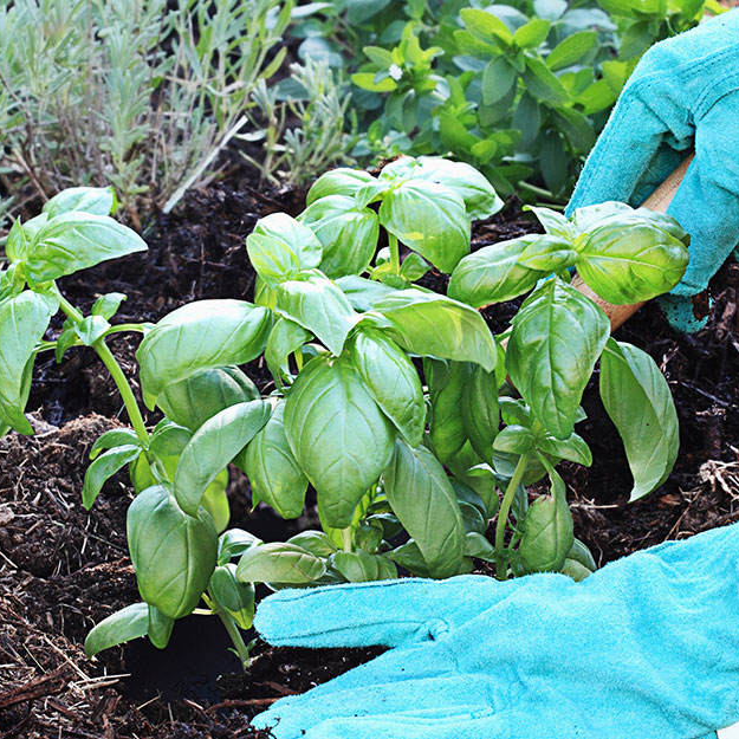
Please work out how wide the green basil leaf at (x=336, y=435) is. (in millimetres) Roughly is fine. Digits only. 38
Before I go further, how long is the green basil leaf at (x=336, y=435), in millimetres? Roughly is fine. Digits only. 64
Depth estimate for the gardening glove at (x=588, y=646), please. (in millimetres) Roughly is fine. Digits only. 681
